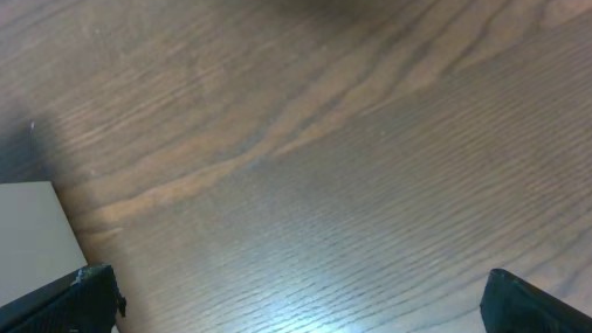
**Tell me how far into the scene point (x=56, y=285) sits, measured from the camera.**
Point (x=56, y=285) lies at roughly 8.1 centimeters from the camera.

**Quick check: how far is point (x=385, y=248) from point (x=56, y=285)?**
The real-world distance between point (x=385, y=248) and point (x=56, y=285) is approximately 24.3 centimeters.

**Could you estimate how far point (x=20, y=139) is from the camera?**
Seen from the camera, point (x=20, y=139) lies at a depth of 33.0 centimeters.

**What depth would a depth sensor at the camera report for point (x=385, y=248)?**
Seen from the camera, point (x=385, y=248) lies at a depth of 29.0 centimeters.

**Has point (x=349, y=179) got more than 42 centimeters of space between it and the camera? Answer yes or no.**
No.

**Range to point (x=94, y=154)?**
Point (x=94, y=154) appears at a camera distance of 32.1 centimeters.

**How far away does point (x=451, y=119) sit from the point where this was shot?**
The distance between the lens and point (x=451, y=119) is 28.3 centimeters.

